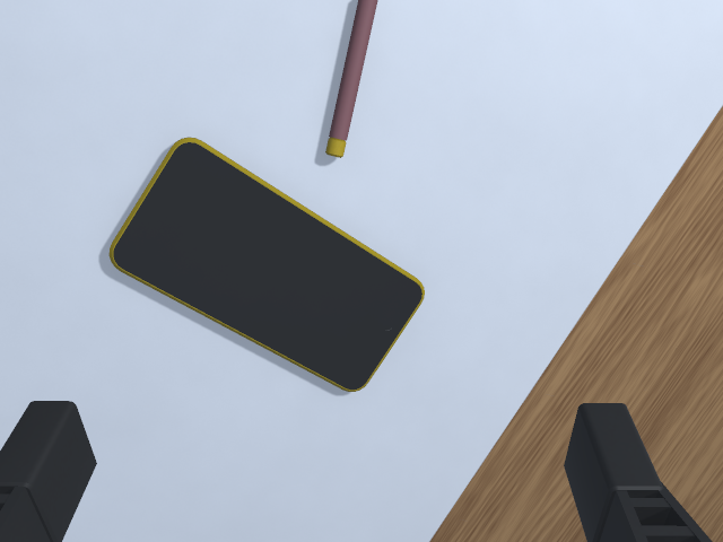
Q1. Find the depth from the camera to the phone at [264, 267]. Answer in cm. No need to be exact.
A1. 32

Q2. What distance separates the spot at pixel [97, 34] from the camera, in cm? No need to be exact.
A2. 28

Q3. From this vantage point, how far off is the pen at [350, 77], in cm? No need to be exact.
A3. 31

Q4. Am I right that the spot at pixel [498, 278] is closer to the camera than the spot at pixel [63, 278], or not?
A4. Nope.

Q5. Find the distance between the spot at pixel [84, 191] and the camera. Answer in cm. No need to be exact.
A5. 30

